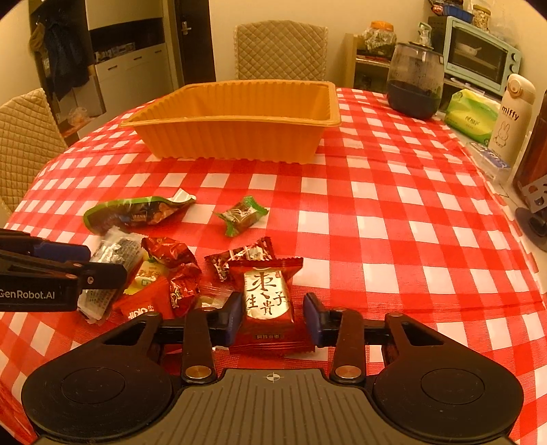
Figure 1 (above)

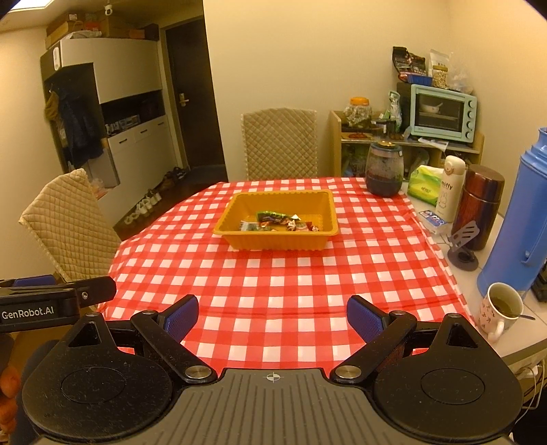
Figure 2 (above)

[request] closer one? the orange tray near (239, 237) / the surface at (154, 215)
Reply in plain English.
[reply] In the comparison between the orange tray near (239, 237) and the surface at (154, 215), the closer to the camera is the orange tray near (239, 237).
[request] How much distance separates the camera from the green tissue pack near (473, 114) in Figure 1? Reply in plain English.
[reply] From where the picture was taken, the green tissue pack near (473, 114) in Figure 1 is about 39cm away.
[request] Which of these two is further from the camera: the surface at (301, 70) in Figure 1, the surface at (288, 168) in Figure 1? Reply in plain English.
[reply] As for the surface at (301, 70) in Figure 1 and the surface at (288, 168) in Figure 1, the farther away is the surface at (301, 70) in Figure 1.
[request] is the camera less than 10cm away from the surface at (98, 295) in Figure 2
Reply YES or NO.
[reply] NO
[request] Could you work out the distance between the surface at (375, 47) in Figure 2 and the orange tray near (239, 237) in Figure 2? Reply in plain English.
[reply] Going straight from the surface at (375, 47) in Figure 2 to the orange tray near (239, 237) in Figure 2 covers 155cm.
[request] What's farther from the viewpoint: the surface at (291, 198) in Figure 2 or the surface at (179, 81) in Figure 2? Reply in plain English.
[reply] Of the surface at (291, 198) in Figure 2 and the surface at (179, 81) in Figure 2, the one with the larger depth is the surface at (179, 81) in Figure 2.
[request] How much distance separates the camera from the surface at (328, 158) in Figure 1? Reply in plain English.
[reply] The surface at (328, 158) in Figure 1 lies at roughly 31cm from the camera.
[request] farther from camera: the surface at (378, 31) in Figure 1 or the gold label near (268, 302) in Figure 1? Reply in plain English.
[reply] Comparing how far the surface at (378, 31) in Figure 1 and the gold label near (268, 302) in Figure 1 are from the camera, the farther is the surface at (378, 31) in Figure 1.
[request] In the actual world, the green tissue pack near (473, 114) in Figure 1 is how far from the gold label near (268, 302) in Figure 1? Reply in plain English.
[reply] Taking depth into account, the green tissue pack near (473, 114) in Figure 1 and the gold label near (268, 302) in Figure 1 are 61cm apart.
